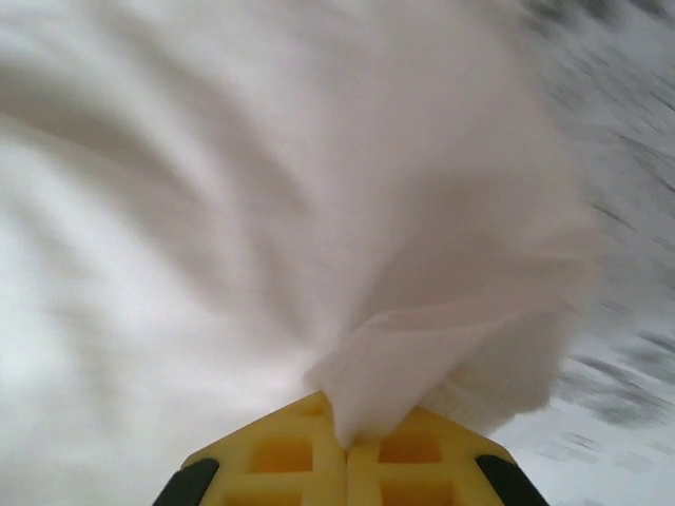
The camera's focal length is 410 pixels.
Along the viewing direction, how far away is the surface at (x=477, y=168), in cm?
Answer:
13.4 centimeters.
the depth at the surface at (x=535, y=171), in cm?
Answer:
12.9 centimeters.
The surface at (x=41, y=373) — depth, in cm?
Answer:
17.4 centimeters.
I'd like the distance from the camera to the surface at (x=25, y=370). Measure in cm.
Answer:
17.4 centimeters.
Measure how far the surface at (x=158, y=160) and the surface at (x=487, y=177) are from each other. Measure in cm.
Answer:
12.1 centimeters.
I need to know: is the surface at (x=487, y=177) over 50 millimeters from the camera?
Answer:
Yes.
